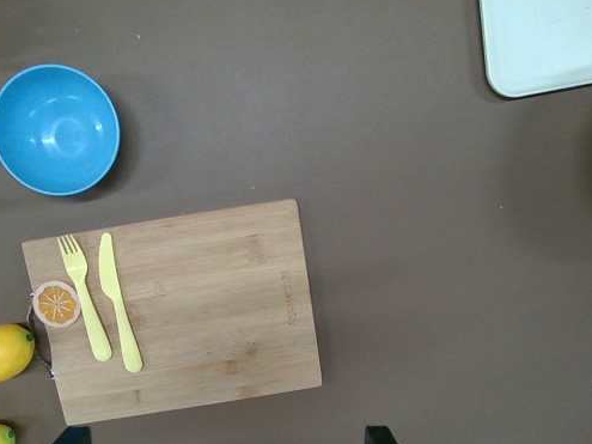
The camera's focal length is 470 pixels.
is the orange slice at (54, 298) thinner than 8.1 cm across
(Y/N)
Y
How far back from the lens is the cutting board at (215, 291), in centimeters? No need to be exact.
about 56 cm
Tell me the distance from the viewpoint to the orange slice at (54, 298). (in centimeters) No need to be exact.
about 55 cm
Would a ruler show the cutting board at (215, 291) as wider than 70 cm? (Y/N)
N
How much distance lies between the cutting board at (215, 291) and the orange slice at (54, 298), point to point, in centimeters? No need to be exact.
about 19 cm
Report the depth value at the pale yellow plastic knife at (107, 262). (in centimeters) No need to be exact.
about 55 cm
